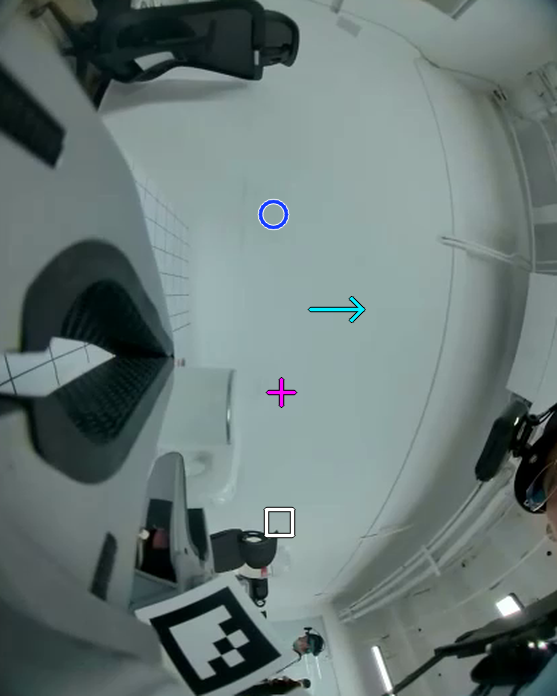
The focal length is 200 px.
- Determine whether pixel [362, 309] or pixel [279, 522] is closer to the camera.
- Pixel [362, 309].
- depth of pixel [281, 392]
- 91.5 centimetres.
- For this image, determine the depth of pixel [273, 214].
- 73.3 centimetres.
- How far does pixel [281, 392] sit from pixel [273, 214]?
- 76.4 centimetres.
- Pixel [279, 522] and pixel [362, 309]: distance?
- 147.9 centimetres.
